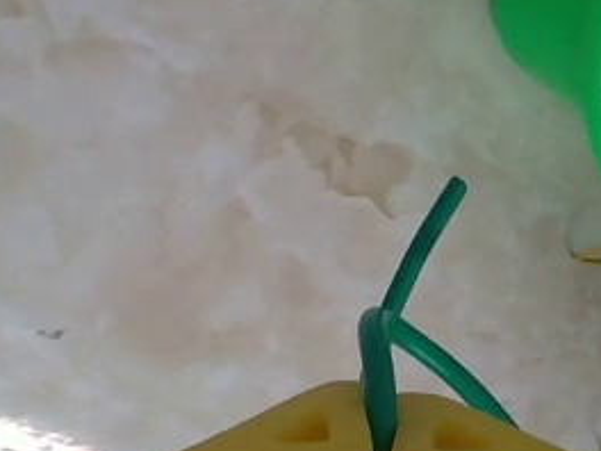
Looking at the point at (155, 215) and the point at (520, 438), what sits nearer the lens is the point at (520, 438).
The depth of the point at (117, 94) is 28.7 centimetres.
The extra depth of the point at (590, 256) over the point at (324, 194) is 9.1 centimetres.
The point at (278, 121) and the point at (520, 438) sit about 24.6 centimetres from each other.
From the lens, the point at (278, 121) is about 31.9 centimetres away.
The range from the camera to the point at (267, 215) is 33.2 centimetres.
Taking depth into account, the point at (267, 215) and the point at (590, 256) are 18.4 centimetres apart.
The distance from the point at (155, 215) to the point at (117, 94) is 4.5 centimetres.
